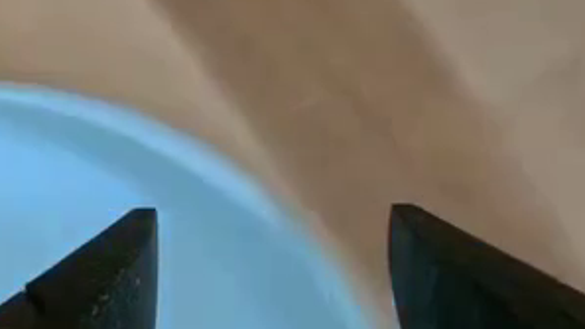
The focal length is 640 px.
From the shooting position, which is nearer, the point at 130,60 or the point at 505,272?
the point at 505,272

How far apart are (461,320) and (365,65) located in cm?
6.5

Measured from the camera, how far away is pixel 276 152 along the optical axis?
0.487ft

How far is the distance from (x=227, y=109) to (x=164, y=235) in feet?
0.132

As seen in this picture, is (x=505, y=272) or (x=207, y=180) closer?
(x=505, y=272)

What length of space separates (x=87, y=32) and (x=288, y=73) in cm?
4.7

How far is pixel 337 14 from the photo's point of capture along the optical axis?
0.432 feet

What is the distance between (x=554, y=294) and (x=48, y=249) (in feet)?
0.444

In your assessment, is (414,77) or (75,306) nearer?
(75,306)

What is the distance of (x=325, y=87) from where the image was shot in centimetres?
13.9

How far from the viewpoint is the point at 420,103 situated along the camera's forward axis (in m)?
0.138

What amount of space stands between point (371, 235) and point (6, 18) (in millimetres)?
100

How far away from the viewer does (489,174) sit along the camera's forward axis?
0.469 feet

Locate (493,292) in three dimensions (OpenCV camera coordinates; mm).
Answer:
(23, 15, 78)

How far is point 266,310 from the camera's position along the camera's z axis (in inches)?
6.72

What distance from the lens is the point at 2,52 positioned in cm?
14.7

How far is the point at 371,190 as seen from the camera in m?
0.149

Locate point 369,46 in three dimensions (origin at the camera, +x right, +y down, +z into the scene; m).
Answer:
(0.015, -0.024, 0.134)

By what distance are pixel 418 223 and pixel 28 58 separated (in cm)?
10.0

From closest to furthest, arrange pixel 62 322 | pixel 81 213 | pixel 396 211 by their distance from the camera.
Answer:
1. pixel 62 322
2. pixel 396 211
3. pixel 81 213

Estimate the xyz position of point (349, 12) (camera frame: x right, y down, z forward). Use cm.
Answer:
(1.1, -3.1, 13.1)

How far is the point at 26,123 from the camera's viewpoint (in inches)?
6.08

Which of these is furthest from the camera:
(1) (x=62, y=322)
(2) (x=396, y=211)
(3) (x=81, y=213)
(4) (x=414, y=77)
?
(3) (x=81, y=213)
